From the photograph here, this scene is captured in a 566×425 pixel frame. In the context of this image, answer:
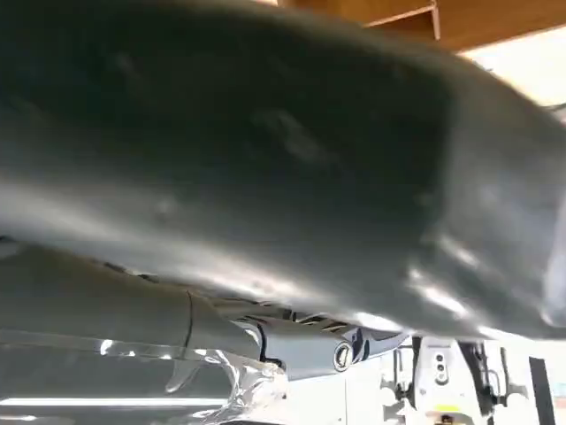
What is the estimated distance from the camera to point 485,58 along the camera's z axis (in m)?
0.450

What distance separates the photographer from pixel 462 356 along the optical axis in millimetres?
1730

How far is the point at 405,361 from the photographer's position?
6.350 feet

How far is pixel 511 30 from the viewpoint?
23.4 cm

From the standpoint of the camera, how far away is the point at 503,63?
1.492 feet

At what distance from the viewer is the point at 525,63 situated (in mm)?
453

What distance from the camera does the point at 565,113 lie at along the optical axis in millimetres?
715
